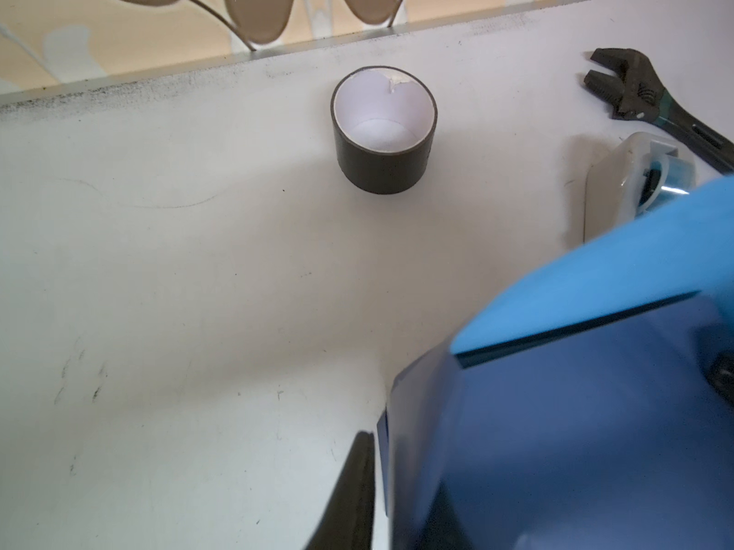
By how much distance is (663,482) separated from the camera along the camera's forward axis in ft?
0.269

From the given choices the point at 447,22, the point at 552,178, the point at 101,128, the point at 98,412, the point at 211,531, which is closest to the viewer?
the point at 211,531

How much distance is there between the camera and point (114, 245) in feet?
0.880

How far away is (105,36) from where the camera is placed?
320mm

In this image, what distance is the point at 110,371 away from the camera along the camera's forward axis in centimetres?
23.7

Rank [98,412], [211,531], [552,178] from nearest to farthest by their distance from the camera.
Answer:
1. [211,531]
2. [98,412]
3. [552,178]

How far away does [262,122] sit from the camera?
0.304 m

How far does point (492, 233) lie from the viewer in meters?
0.261

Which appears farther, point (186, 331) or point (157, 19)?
point (157, 19)

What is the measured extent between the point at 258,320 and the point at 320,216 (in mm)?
95

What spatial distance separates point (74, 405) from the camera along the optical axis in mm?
231

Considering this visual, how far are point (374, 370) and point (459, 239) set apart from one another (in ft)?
0.408

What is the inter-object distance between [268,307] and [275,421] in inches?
3.07

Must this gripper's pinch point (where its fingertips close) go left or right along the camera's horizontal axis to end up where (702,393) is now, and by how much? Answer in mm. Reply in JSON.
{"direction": "right", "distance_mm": 103}

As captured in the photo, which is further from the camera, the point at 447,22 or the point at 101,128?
the point at 447,22

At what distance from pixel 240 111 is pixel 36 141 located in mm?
181

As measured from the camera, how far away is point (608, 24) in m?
0.338

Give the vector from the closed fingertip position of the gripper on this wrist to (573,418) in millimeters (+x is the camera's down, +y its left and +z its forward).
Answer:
(-8, -59, -2)

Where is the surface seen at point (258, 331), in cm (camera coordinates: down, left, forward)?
(4.0, 8.2, 24.2)

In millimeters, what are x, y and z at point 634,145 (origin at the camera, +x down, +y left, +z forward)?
(-97, -214, 227)

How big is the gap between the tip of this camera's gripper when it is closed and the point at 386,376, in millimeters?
136

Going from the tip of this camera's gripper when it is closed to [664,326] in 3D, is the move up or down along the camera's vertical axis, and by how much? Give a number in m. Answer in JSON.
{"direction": "up", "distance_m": 0.034}

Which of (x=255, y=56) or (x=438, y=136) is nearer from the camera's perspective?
(x=438, y=136)

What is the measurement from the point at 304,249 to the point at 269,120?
13.3 cm

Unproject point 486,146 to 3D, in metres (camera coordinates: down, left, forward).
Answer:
(-0.116, -0.116, 0.289)

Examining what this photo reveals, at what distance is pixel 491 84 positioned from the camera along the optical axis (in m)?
0.313

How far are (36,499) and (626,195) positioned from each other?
45.6cm
